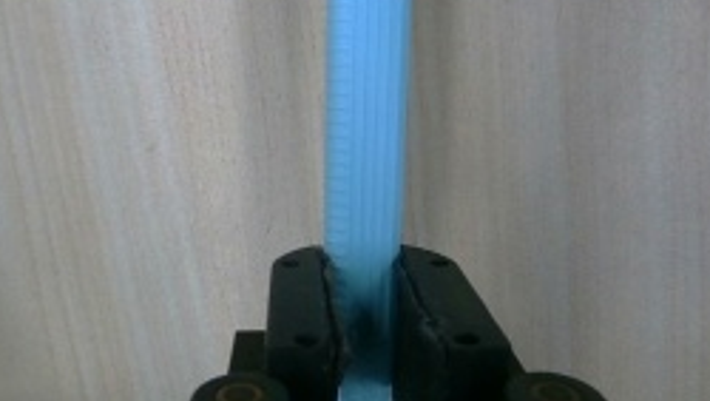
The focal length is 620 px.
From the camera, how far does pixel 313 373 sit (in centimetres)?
6.8

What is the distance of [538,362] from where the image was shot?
13.9cm

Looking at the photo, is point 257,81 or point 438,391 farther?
point 257,81

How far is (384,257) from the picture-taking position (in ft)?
0.28

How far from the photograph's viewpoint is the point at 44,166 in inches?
5.11

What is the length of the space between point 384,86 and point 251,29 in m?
0.05

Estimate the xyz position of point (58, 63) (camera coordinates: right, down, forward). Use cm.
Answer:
(-6.2, -2.8, 12.6)

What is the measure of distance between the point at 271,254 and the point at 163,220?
2.5cm

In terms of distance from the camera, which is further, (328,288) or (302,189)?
(302,189)

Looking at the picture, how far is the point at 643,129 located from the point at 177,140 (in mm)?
96

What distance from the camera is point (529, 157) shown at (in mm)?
131

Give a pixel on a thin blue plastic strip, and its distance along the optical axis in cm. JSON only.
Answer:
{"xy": [364, 126], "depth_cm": 8.2}

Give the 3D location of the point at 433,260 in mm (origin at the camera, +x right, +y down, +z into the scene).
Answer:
(11, 9, 89)

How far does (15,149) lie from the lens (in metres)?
0.13

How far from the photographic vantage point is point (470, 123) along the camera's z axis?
0.13 meters

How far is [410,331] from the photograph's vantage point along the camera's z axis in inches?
3.16
